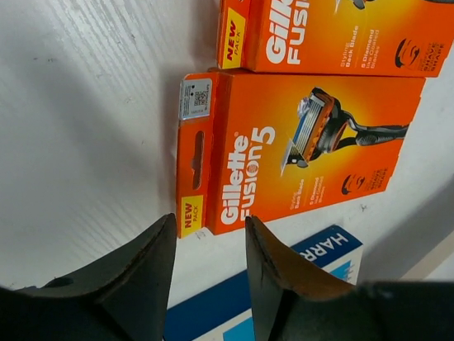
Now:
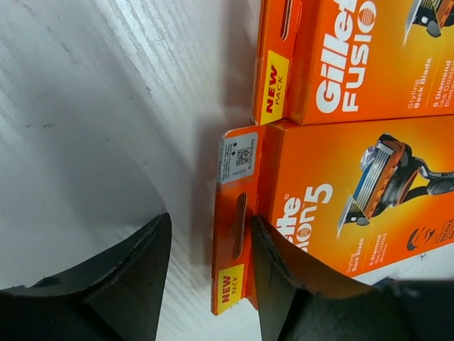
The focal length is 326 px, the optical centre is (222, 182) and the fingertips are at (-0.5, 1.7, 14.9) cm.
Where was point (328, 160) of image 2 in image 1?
[271, 106]
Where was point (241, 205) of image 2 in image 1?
[199, 142]
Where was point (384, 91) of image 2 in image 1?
[320, 50]
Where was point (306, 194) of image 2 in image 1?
[253, 134]
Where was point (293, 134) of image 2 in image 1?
[239, 82]
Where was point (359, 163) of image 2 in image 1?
[296, 111]
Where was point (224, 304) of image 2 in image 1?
[186, 229]
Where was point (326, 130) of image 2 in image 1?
[267, 80]
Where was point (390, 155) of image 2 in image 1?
[322, 107]
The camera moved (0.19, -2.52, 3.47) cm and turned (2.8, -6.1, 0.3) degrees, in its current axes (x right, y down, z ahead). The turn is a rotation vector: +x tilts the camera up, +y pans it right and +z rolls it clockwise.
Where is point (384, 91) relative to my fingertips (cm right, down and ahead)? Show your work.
In image 1: (320, 50)
Lens distortion: small
With the camera's turn undone = (320, 50) rotated by (-2.8, 6.1, -0.3) degrees = (356, 63)
Parallax in x = 356 - 384 = -28 px
Pixels from centre = 356 - 222 = 134 px
Depth = (focal length * move right - pixels from centre * move ahead) / parallax = (326 * 0.19 - 134 * 3.47) / (-28) = (61.94 - 464.98) / (-28) = -403.04 / (-28) = 14.4 cm
Right of the camera = (x - centre x) * depth / focal length = (384 - 222) * 14.4 / 326 = 7.2 cm
Down from the camera = (y - centre y) * depth / focal length = (91 - 182) * 14.4 / 326 = -4.0 cm
From the fingertips = (right, down, depth) - fingertips = (7.2, -4.0, 14.4) - (-0.5, 1.7, 14.9) = (7.7, -5.7, -0.5) cm
Between the fingers? no
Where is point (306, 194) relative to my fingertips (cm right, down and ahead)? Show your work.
In image 1: (253, 134)
Lens distortion: small
With the camera's turn undone = (253, 134) rotated by (-2.8, 6.1, -0.3) degrees = (288, 149)
Parallax in y = 149 - 194 = -45 px
Pixels from centre = 149 - 182 = -33 px
Depth = (focal length * move down - pixels from centre * move ahead) / parallax = (326 * (-2.52) - (-33) * 3.47) / (-45) = (-821.52 - (-114.51)) / (-45) = -707.01 / (-45) = 15.7 cm
Right of the camera = (x - centre x) * depth / focal length = (306 - 222) * 15.7 / 326 = 4.0 cm
Down from the camera = (y - centre y) * depth / focal length = (194 - 182) * 15.7 / 326 = 0.6 cm
From the fingertips = (right, down, depth) - fingertips = (4.0, 0.6, 15.7) - (-0.5, 1.7, 14.9) = (4.5, -1.1, 0.8) cm
Between the fingers? maybe
